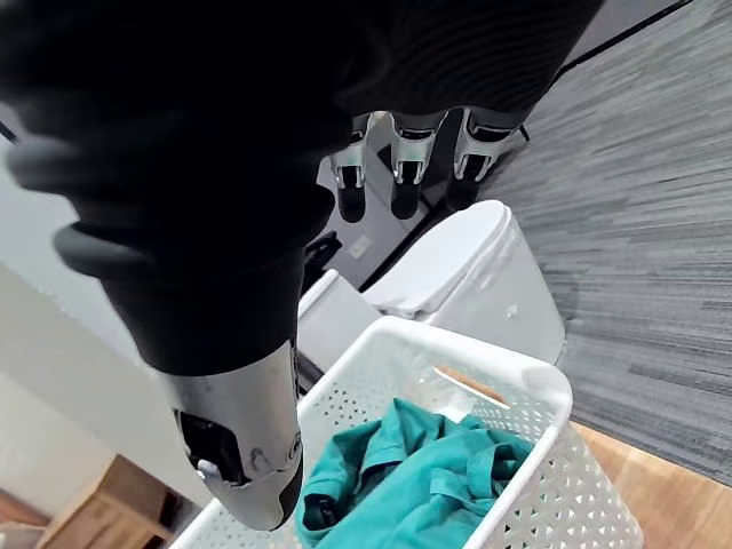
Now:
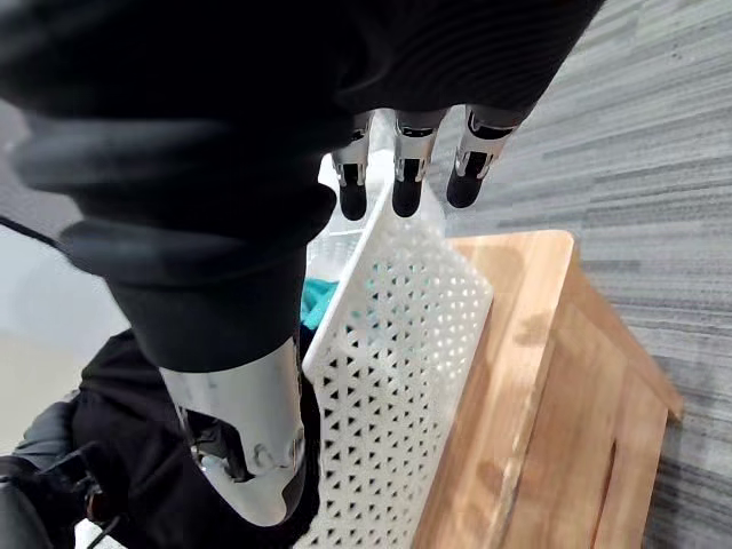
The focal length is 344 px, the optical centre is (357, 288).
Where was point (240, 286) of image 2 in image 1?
on the gripper
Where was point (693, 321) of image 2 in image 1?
out of view
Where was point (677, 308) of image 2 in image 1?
out of view
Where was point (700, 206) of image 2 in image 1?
out of view
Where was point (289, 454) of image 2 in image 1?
on the gripper
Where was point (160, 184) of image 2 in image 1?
on the gripper
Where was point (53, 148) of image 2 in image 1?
on the gripper
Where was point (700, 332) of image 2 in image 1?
out of view
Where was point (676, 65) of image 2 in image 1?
out of view
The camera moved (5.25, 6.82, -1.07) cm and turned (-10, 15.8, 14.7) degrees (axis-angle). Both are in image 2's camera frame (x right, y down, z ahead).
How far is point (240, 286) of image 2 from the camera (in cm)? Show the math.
In image 1: it moves with the camera, so can't triangulate
Estimated depth ≈ 6.0 cm
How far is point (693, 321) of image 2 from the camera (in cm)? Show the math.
In image 1: out of view, so can't triangulate
Estimated depth ≈ 51.0 cm
